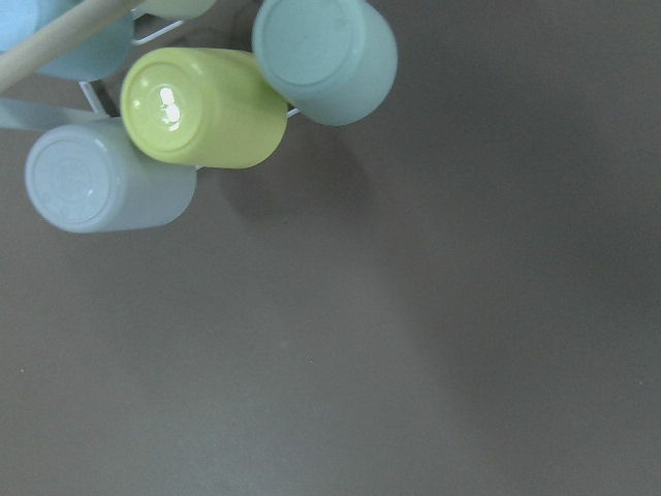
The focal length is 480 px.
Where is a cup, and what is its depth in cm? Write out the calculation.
Pixel: (90, 183)
Edge pixels: (26, 183), (186, 167)
Span in pixels = √((186 − 26)² + (183 − 167)²) = 161 px
Real span ≈ 9.0 cm
Distance = focal length × real span ÷ span in pixels = 480 × 9.0 ÷ 161 = 26.8 cm
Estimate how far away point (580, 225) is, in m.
0.397
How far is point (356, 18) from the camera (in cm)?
22.5
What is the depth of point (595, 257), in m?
0.401
